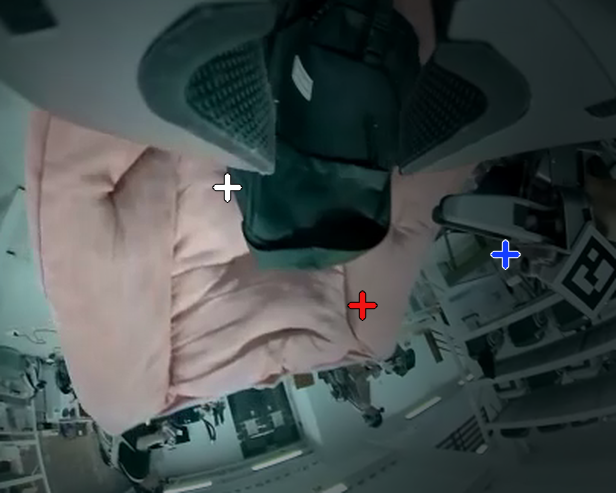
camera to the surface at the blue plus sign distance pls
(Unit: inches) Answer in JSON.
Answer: {"result_in": 36.4}
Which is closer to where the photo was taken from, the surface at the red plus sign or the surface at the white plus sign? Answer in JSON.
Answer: {"result": "surface at the white plus sign"}
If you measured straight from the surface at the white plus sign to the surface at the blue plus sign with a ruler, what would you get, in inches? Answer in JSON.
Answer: {"result_in": 49.6}
